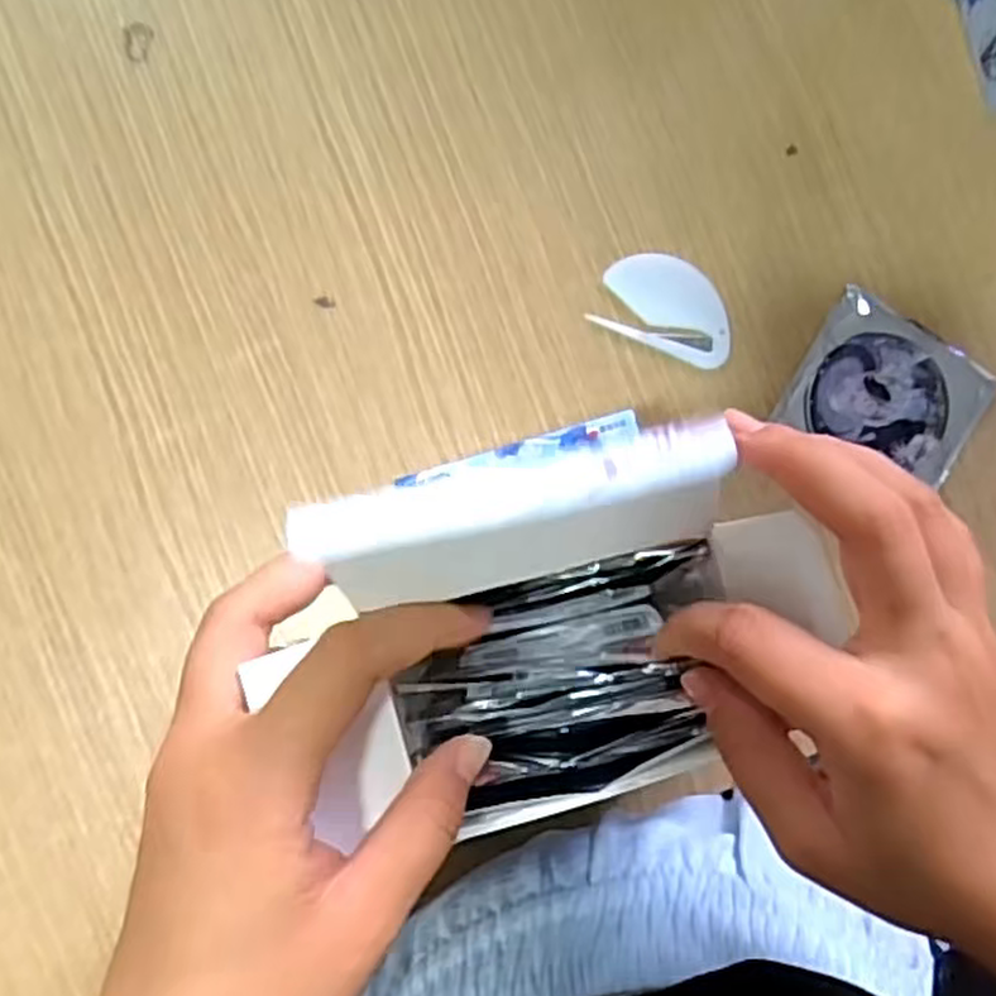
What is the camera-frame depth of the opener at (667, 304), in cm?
45.7
